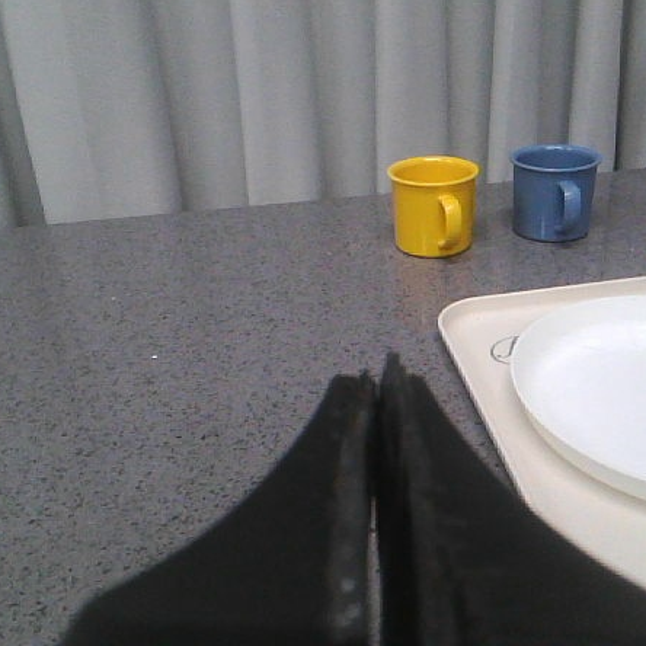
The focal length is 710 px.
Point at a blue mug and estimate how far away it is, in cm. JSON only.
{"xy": [552, 173], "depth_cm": 58.3}
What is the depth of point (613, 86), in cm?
75.1
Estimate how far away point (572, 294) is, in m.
0.505
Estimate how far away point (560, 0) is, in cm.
72.8
